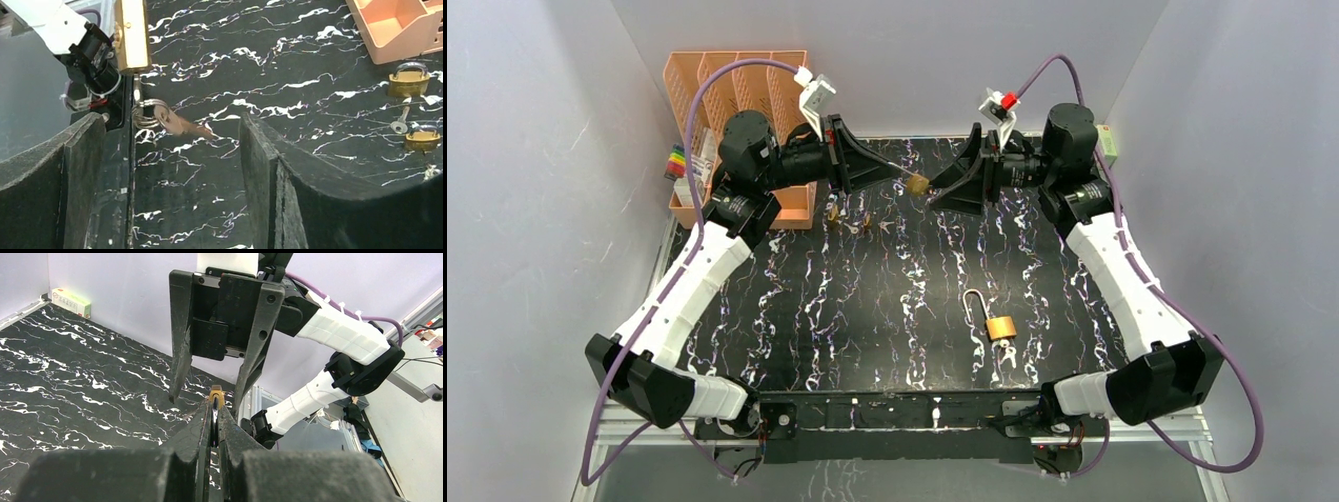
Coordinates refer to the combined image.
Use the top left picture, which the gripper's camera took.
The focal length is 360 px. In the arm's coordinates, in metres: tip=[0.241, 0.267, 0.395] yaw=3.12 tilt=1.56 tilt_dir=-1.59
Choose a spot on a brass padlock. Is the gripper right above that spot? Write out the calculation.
Brass padlock: pixel (131, 32)
Where the gripper would land: (170, 120)
Error right in the image ~ 0.001 m
Error up in the image ~ 0.010 m
Image right, in the arm's axes = (cos(yaw), sin(yaw)) = (cos(3.12), sin(3.12)) = (-1.000, 0.022)
Image up, in the arm's axes = (-sin(yaw), cos(yaw)) = (-0.022, -1.000)
Move = error right * image right + error up * image up = 0.001 * (-1.000, 0.022) + 0.010 * (-0.022, -1.000) = (-0.001, -0.010) m
New position = tip + move = (0.241, 0.267) + (-0.001, -0.010) = (0.240, 0.257) m
Distance to move = sqrt((-0.001)**2 + (-0.010)**2) = 0.010 m
Lined up (within 0.02 m)? 0.010 < 0.02, so yes
